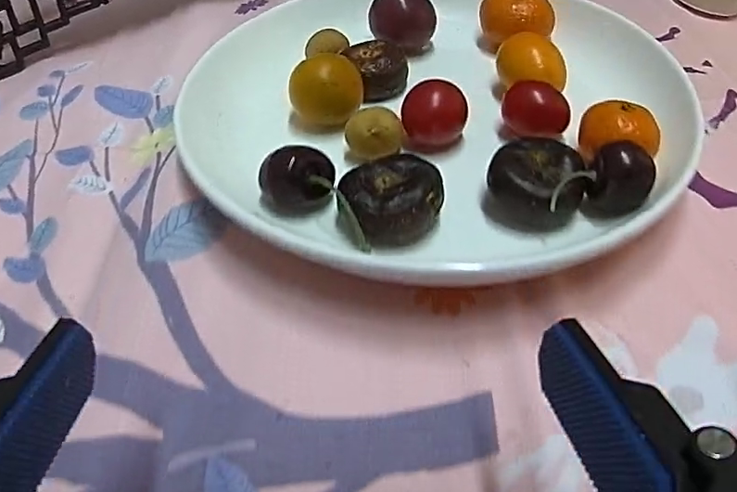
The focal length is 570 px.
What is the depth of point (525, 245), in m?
0.210
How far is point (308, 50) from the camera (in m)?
0.325
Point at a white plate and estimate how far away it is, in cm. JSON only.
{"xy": [234, 120], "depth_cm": 28.8}
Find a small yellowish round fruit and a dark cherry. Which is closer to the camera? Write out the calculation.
Small yellowish round fruit: pixel (373, 136), depth ≈ 24.8 cm
Dark cherry: pixel (296, 178), depth ≈ 22.3 cm
Comparison: 22.3 < 24.8
Closer to the camera: dark cherry
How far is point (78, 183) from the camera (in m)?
0.283
